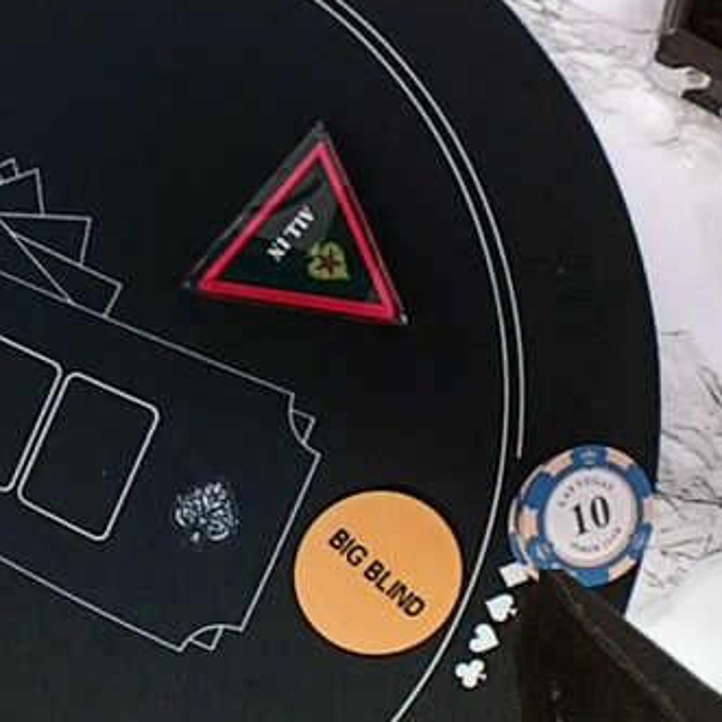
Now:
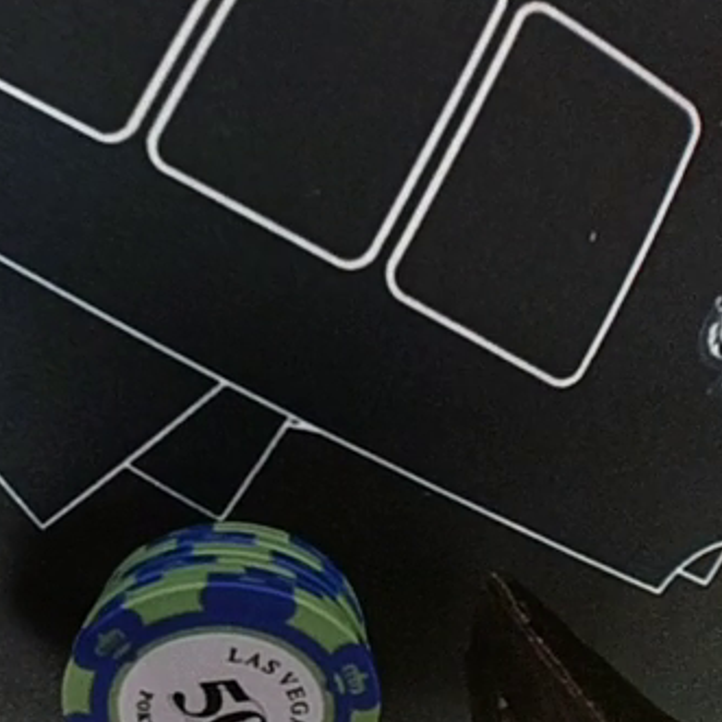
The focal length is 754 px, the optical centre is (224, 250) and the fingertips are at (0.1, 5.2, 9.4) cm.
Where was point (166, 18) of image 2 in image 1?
out of view
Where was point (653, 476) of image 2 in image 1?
[158, 585]
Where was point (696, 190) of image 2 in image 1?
[160, 445]
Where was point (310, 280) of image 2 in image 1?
out of view
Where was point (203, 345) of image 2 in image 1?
out of view
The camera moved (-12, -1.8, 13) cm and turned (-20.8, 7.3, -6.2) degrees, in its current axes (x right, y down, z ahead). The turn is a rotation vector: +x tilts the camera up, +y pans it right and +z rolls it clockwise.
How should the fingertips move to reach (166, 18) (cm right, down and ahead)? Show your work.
In image 1: out of view, so can't triangulate
Estimated depth: about 9.6 cm
Right of the camera: about -0.8 cm
Down from the camera: about -3.1 cm
Offset = (right, down, depth) - fingertips = (-0.8, -3.1, 9.6) - (0.1, 5.2, 9.4) = (-0.9, -8.3, 0.2) cm
Between the fingers? no
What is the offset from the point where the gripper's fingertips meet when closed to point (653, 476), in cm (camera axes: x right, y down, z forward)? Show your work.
In image 1: (158, 585)
Lens distortion: too large to triangulate
Estimated depth: about 9.8 cm
Right of the camera: about 6.5 cm
Down from the camera: about 3.4 cm
Offset = (right, down, depth) - fingertips = (6.5, 3.4, 9.8) - (0.1, 5.2, 9.4) = (6.4, -1.8, 0.4) cm
Between the fingers? no
